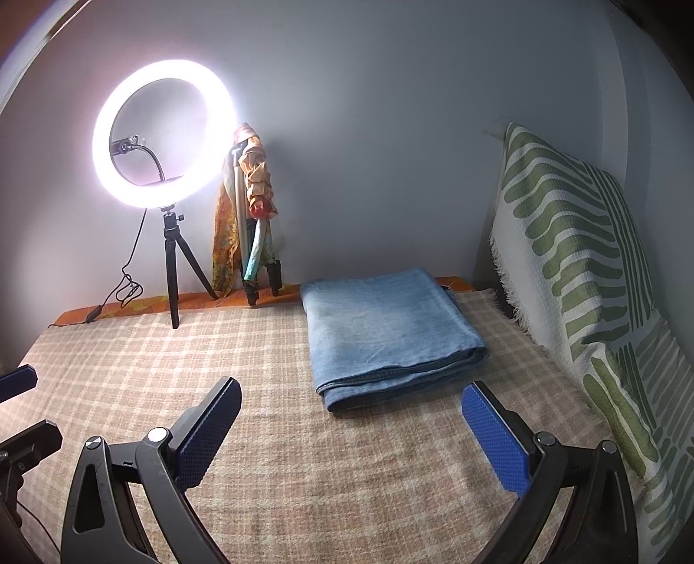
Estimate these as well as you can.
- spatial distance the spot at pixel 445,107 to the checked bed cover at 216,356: 24.6 in
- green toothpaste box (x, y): not in the image
